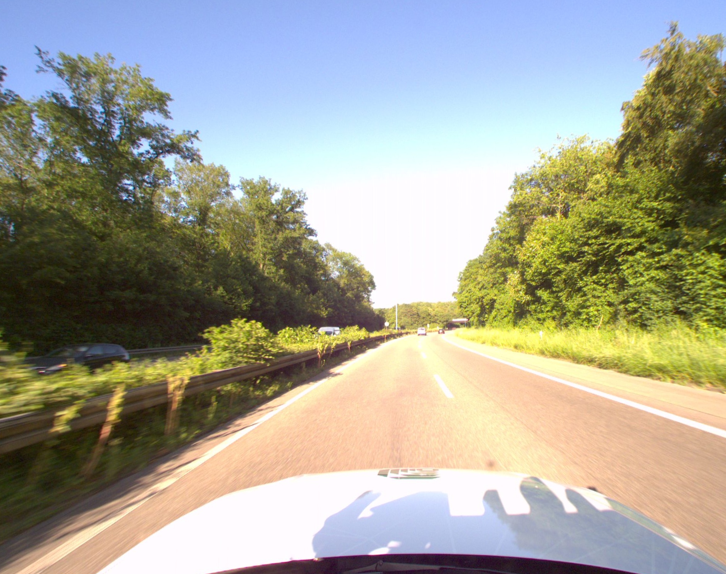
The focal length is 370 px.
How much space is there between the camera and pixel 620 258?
1827 cm

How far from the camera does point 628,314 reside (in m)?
17.9

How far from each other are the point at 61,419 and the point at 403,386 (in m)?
7.09

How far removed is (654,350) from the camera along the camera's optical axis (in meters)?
12.1

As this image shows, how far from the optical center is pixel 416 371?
13387 mm

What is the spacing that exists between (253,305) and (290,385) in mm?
40136

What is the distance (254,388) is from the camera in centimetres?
886

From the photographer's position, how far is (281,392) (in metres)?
9.19

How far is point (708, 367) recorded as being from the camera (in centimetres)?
844

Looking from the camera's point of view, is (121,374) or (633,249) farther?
(633,249)

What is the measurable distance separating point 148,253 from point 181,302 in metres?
5.06

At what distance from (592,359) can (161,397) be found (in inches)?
586

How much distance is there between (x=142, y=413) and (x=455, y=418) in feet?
15.5

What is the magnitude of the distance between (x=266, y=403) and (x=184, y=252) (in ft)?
179

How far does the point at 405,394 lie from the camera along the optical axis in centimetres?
850

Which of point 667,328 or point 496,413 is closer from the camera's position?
point 496,413

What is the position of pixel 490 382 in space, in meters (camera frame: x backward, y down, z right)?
(-10.16, 2.71, 3.68)

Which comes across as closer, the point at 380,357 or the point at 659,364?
the point at 659,364

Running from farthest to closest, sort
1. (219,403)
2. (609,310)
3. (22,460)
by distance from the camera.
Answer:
(609,310)
(219,403)
(22,460)

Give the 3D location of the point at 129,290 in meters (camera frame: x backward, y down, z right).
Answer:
(-29.94, 0.42, -17.09)

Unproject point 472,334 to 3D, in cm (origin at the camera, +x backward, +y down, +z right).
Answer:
(-4615, 604, 1418)

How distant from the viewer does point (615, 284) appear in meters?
20.1

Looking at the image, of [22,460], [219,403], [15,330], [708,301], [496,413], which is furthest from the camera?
[15,330]
